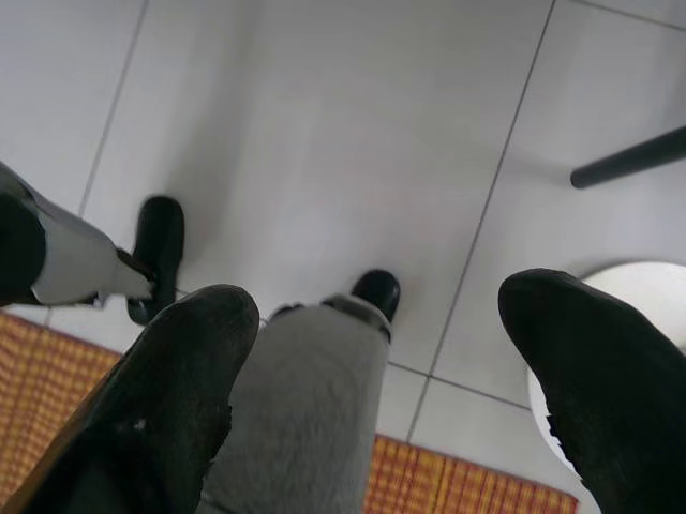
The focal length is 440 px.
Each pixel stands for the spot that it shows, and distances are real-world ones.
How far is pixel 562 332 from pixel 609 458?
21 millimetres

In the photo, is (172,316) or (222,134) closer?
(172,316)

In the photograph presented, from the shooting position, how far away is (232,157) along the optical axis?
61.6 cm

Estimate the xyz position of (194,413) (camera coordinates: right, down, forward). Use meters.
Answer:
(-0.024, 0.026, 0.070)

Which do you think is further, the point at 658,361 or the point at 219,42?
the point at 219,42

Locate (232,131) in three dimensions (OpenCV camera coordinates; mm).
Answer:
(-159, -171, 617)

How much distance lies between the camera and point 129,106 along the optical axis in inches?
24.91

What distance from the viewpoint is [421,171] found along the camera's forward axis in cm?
59.8

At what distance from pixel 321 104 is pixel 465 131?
0.204m

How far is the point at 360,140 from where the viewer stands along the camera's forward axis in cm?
60.7

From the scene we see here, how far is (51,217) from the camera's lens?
1.109ft

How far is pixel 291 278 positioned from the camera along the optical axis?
0.609m

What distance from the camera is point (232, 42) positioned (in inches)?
24.47

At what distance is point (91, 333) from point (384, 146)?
515 mm

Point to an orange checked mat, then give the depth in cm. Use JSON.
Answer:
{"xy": [461, 475], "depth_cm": 59.8}

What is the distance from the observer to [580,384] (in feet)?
0.239

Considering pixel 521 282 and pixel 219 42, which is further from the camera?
pixel 219 42

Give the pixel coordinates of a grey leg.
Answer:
[312, 397]

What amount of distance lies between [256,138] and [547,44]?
416 millimetres
